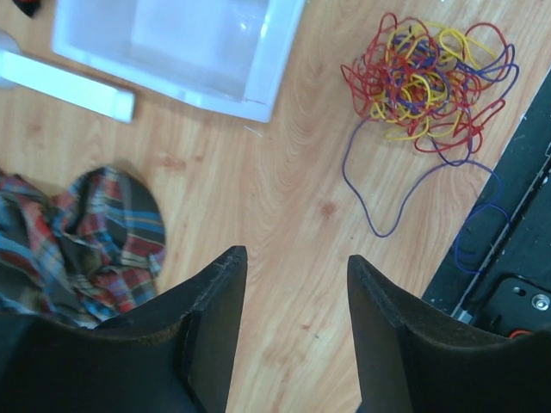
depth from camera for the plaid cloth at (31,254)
approximately 39.0 cm

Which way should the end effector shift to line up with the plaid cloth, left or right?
left

